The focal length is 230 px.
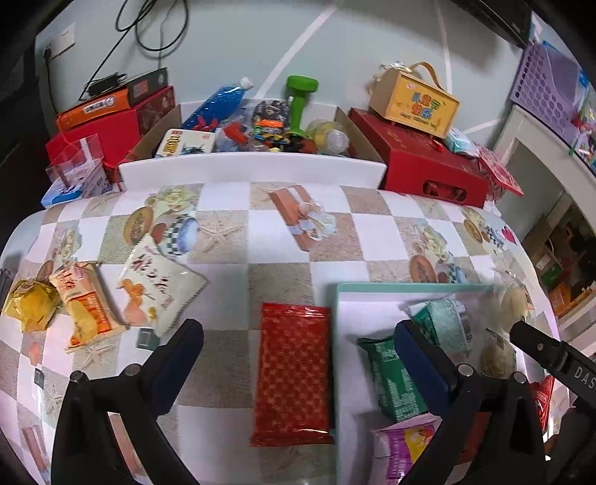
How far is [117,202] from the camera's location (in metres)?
0.23

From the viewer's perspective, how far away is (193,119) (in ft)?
1.37

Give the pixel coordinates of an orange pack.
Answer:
(88, 306)

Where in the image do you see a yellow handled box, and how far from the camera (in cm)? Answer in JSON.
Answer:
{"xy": [414, 101], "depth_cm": 39.5}

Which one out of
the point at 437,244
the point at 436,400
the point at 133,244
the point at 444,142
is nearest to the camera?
the point at 436,400

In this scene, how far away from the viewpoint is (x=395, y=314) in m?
0.21

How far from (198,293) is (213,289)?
0.049 ft

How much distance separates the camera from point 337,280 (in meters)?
0.23

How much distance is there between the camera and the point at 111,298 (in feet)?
0.57

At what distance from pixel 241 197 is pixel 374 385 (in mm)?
245

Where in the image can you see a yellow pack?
(32,304)

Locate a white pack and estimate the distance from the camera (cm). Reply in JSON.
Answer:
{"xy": [160, 284], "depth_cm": 17.7}

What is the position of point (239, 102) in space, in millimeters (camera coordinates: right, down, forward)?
(-127, -340, 412)

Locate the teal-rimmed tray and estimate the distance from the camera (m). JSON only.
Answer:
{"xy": [373, 288], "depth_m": 0.198}

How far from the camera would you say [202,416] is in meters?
0.13

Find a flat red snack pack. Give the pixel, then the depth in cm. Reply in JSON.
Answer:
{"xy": [294, 373], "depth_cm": 15.9}

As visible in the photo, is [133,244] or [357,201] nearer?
[133,244]

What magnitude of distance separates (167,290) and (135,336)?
55 millimetres

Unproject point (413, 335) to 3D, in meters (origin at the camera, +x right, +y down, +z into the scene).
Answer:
(0.052, 0.035, 0.088)

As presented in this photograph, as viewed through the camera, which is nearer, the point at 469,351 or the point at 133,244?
the point at 469,351

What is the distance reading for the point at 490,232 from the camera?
31.4 cm

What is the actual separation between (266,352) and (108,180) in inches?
19.60

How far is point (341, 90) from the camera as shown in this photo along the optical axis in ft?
1.52
